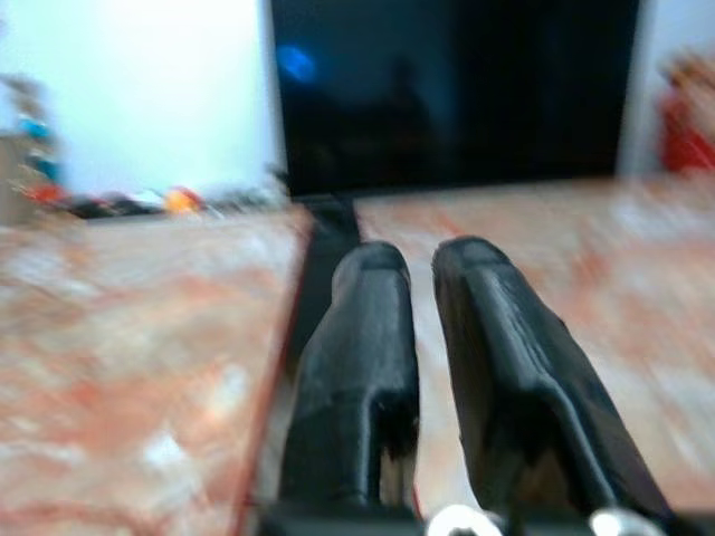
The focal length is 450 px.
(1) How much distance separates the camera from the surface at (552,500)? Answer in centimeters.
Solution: 6.8 centimeters
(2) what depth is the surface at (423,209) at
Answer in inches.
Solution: 35.4 inches
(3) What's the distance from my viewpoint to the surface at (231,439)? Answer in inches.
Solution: 12.6 inches
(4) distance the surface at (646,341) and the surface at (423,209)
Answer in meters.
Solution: 0.541 meters
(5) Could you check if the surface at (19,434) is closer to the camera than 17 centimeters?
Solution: No
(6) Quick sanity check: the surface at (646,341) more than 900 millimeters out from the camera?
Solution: No
